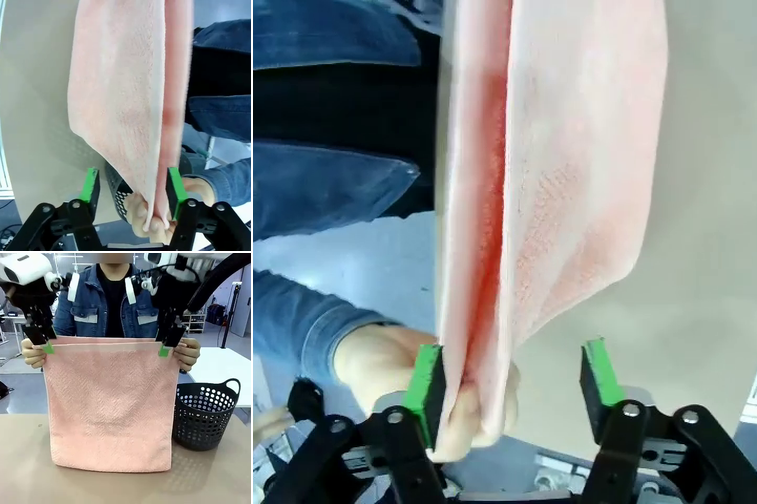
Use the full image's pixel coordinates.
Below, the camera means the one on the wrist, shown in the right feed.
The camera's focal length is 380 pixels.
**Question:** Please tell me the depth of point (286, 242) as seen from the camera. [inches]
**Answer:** Its depth is about 93.6 in.

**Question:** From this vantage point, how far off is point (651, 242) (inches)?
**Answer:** Roughly 21.2 in from the viewpoint.

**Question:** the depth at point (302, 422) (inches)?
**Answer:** I'd estimate 112.0 in.

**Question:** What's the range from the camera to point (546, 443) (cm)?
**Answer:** The camera is 69.0 cm from point (546, 443).

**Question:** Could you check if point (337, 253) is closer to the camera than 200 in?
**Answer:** Yes

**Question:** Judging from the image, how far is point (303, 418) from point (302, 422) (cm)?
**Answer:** approx 52.6 cm

